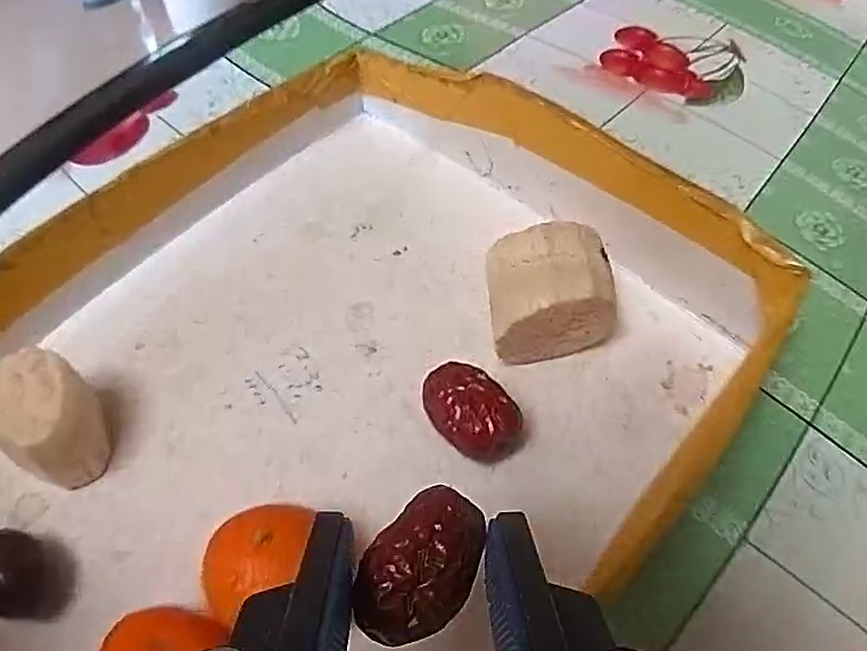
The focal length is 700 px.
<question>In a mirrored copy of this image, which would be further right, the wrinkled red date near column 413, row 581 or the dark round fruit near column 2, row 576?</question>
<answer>the dark round fruit</answer>
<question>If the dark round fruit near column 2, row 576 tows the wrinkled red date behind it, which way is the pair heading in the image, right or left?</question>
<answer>left</answer>
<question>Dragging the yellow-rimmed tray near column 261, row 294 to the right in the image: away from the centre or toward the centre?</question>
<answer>toward the centre</answer>
